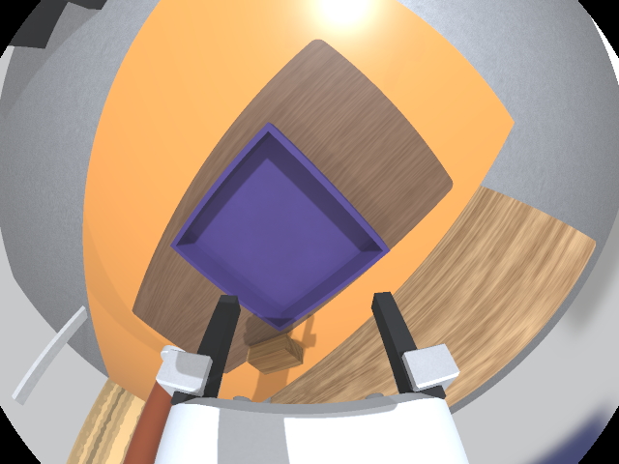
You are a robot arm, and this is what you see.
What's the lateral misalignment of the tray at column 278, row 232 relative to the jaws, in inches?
1.3in to the left, approximately.

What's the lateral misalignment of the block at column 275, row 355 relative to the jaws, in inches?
2.0in to the left, approximately.

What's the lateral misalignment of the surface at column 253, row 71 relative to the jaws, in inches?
2.2in to the left, approximately.

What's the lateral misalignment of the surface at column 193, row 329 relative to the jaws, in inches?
8.4in to the left, approximately.

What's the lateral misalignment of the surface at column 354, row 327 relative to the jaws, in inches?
3.3in to the right, approximately.

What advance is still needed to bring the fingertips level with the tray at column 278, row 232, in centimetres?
Approx. 16.5cm.

